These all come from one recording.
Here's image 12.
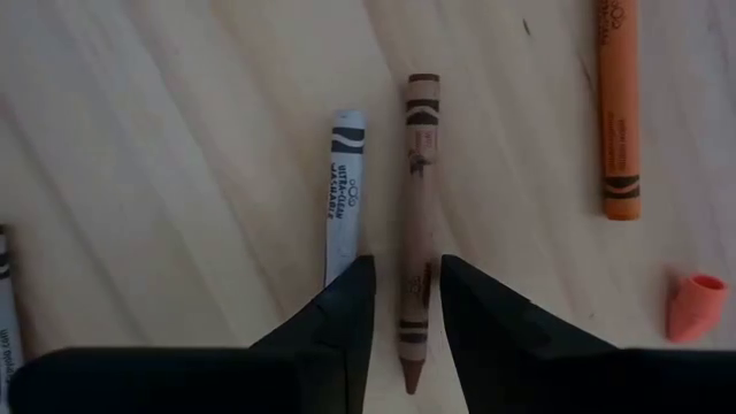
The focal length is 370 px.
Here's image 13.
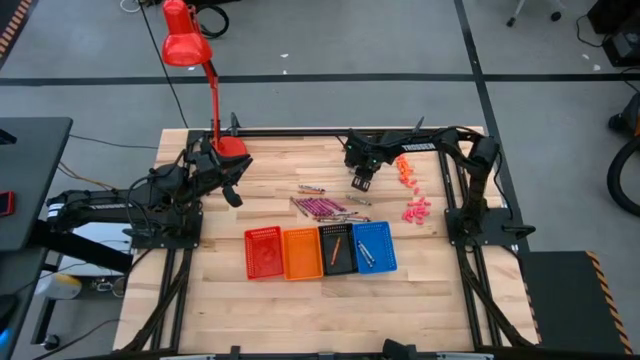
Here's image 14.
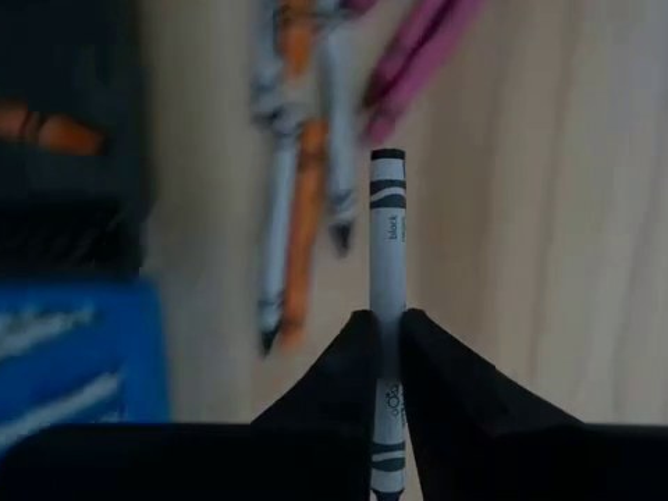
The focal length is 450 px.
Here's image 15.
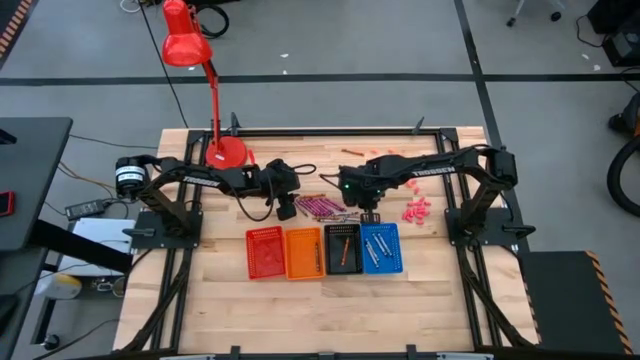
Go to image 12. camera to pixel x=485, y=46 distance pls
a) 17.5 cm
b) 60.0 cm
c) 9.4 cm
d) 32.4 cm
c
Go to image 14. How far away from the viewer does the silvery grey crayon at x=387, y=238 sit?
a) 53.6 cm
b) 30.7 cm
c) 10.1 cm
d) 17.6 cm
c
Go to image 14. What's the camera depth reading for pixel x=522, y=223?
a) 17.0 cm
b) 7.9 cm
a
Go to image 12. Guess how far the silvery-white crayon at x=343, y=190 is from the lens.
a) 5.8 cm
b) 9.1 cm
b
